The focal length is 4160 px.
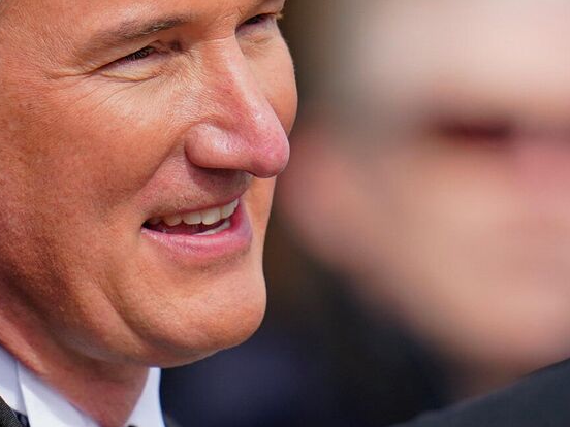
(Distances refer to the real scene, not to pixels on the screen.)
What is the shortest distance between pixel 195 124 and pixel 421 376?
5.12 m

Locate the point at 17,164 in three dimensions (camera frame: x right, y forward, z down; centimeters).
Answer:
(-31, 483, -6)

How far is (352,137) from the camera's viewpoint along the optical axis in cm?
1042

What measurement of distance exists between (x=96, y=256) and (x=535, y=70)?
5329mm

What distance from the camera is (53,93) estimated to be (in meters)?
4.75

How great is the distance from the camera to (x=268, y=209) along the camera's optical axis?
5095 millimetres

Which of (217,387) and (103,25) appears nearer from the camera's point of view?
(103,25)

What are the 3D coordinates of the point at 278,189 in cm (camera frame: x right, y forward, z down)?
(-2, 1044, -6)

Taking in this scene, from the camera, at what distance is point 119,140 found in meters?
4.75

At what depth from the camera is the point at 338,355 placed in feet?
32.6

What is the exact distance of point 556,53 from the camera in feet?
33.2

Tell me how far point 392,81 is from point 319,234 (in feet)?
1.47

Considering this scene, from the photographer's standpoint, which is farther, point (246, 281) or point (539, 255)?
point (539, 255)

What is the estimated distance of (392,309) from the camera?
10085 mm

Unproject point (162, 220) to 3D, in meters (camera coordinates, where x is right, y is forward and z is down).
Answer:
(-0.14, 4.93, 0.01)

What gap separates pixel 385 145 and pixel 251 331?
5.32m

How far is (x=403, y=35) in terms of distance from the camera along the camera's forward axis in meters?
10.3

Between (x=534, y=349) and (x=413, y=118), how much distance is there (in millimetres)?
640

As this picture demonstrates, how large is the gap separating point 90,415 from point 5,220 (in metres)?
0.40

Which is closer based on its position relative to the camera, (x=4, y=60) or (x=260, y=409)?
(x=4, y=60)

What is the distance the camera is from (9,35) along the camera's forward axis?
188 inches
